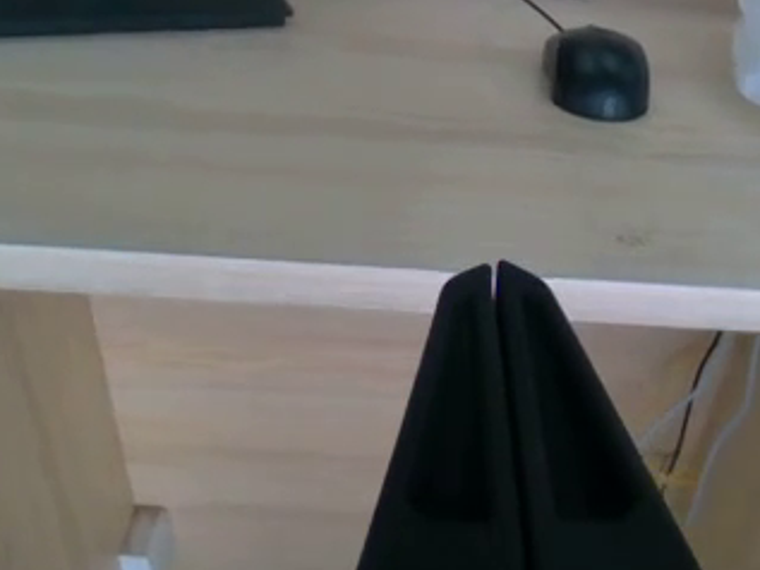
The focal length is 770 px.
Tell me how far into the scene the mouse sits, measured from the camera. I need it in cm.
39.8
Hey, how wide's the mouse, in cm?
5.4
